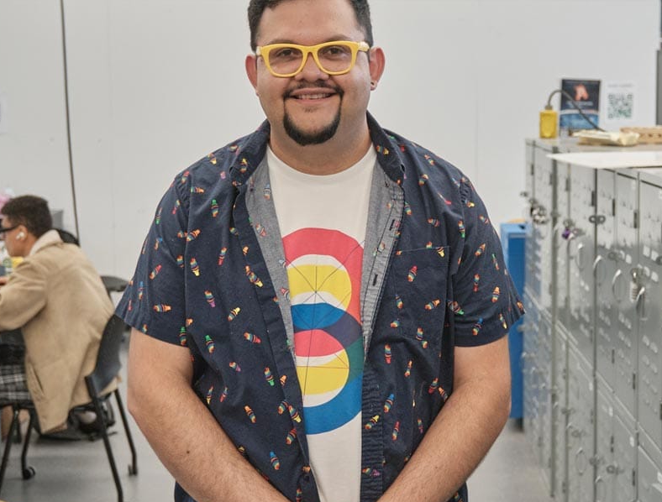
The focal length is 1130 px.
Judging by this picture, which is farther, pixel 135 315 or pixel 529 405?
pixel 529 405

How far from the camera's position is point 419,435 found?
1.77 m

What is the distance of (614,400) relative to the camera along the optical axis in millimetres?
3275

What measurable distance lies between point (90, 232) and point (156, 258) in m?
5.87

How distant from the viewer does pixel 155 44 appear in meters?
7.34

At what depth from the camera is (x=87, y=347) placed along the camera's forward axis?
449 centimetres

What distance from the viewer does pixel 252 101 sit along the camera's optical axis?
737 centimetres

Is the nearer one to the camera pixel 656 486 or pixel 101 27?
pixel 656 486

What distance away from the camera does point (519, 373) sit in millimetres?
5496

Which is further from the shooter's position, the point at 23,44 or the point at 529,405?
the point at 23,44

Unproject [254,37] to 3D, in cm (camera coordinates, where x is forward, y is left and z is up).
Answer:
(178, 12, 34)

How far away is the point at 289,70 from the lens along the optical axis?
1.70 meters

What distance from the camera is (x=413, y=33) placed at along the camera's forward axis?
7.28 meters

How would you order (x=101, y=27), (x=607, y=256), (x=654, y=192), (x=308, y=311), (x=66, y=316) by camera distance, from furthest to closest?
(x=101, y=27) > (x=66, y=316) > (x=607, y=256) > (x=654, y=192) > (x=308, y=311)

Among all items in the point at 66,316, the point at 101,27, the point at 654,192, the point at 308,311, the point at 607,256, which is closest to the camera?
the point at 308,311

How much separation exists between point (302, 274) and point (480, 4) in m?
5.86

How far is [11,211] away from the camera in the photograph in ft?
15.5

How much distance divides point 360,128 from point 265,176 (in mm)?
170

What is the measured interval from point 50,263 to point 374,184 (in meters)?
2.92

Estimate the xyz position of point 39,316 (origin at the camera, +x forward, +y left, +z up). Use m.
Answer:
(4.49, 1.14, -0.26)

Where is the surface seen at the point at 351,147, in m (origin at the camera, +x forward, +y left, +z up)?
(1.78, -0.03, 0.16)

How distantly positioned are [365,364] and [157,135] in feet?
19.3

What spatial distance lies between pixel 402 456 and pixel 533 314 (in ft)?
10.9
